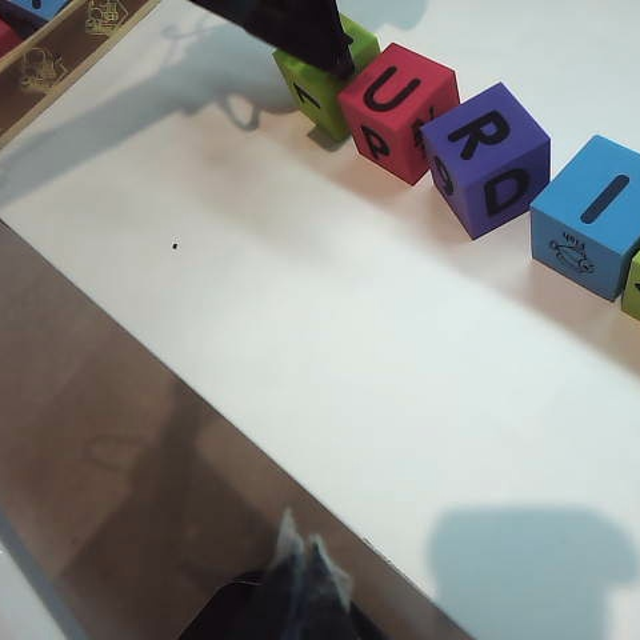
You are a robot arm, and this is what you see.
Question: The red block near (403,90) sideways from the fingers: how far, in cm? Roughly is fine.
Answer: 3 centimetres right, approximately.

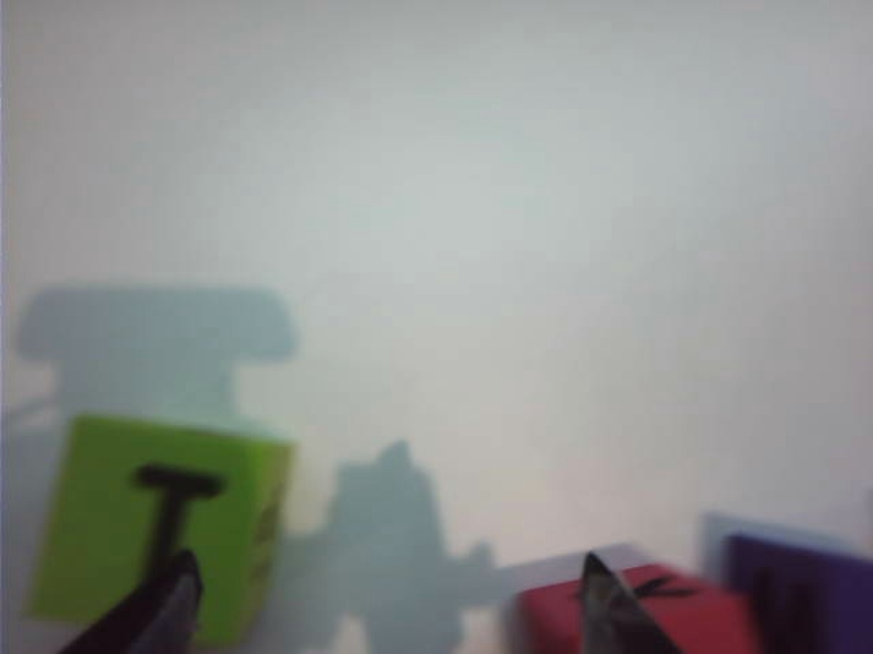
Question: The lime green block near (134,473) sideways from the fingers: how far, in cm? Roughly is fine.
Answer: 7 centimetres left, approximately.

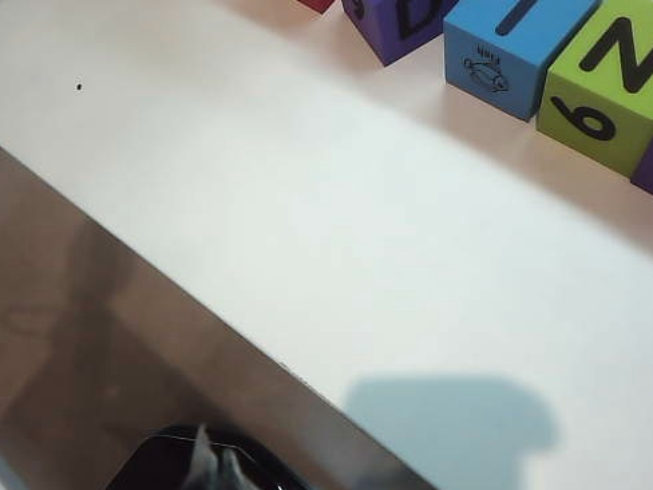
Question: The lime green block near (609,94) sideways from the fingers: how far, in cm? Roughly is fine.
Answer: 14 centimetres right, approximately.

